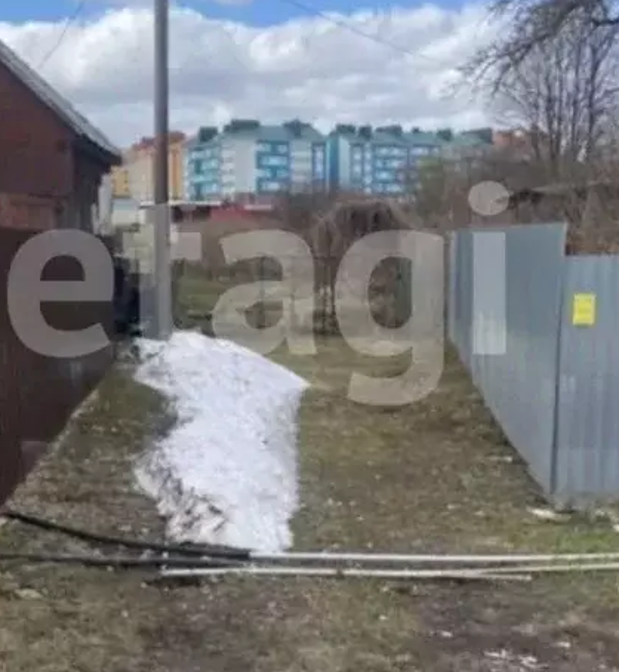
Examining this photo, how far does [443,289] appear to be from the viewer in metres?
15.4

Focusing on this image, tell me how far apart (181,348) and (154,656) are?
7481mm

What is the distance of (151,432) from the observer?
7796 millimetres

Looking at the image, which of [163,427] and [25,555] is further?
[163,427]

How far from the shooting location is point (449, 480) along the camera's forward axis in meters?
7.09

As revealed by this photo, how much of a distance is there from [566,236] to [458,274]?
7.14m

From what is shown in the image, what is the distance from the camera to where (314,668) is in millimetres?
3718

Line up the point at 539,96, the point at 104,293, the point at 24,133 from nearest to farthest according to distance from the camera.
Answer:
the point at 104,293 < the point at 24,133 < the point at 539,96

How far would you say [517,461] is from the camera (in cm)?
750

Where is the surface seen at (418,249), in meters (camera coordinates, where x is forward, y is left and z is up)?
(16.30, -1.91, 1.53)

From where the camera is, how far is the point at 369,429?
350 inches

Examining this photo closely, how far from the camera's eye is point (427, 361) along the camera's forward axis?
1353 cm

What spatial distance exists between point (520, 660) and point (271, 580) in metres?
1.32

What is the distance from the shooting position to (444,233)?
16754 millimetres

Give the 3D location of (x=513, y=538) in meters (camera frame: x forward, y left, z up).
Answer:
(5.56, -1.20, -1.19)

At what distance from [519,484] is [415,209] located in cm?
1650

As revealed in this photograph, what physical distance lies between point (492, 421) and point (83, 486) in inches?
175

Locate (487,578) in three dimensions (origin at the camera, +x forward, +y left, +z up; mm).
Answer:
(4837, -910, -1236)

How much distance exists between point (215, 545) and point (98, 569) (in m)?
0.65

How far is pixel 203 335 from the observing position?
42.6ft

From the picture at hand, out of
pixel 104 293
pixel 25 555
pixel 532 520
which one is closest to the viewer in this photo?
pixel 25 555

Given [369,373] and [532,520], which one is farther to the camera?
[369,373]

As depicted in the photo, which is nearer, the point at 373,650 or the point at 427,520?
the point at 373,650
